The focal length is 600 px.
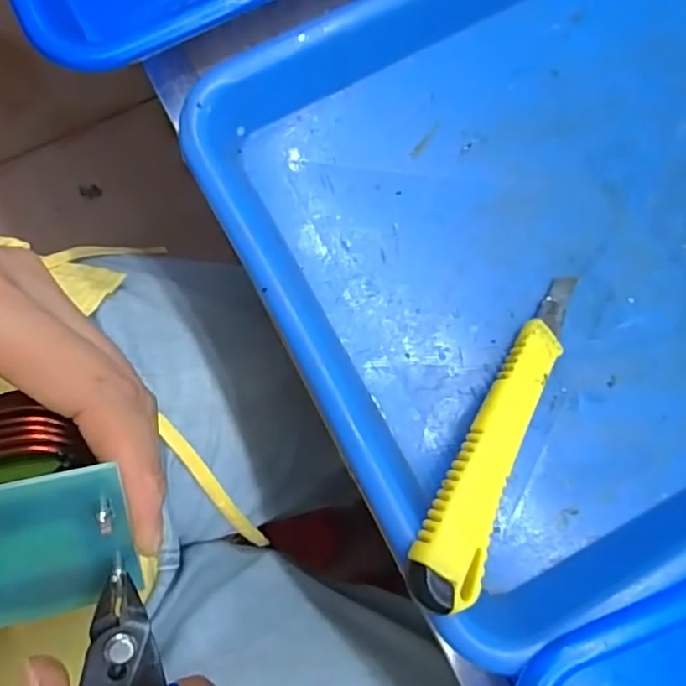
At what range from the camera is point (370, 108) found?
0.861 ft

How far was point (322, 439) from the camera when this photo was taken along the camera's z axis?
380 millimetres

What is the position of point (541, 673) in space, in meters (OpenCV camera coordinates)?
(0.064, 0.107, 0.196)

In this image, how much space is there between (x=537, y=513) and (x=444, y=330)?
8.0 cm

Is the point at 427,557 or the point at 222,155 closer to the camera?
the point at 427,557

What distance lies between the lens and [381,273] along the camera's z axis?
0.820 feet

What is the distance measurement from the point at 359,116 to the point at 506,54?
72mm

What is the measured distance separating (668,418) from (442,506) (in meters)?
0.108

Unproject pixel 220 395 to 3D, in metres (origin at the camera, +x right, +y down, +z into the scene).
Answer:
(-0.073, 0.031, 0.360)

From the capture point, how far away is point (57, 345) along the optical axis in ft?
0.441

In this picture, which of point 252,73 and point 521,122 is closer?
point 252,73

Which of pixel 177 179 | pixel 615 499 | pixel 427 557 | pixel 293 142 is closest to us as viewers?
pixel 427 557

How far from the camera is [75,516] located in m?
0.134

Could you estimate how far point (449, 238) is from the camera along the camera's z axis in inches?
10.06

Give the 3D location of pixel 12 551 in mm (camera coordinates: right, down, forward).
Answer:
(-75, 47, 135)

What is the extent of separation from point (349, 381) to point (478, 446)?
0.059 meters

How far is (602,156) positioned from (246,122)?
0.154 metres

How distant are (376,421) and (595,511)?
91mm

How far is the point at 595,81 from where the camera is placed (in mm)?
272

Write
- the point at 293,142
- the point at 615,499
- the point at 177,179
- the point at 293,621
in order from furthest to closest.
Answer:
the point at 177,179 → the point at 293,621 → the point at 293,142 → the point at 615,499

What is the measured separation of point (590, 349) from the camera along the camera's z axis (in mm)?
247

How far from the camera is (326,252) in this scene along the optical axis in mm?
250
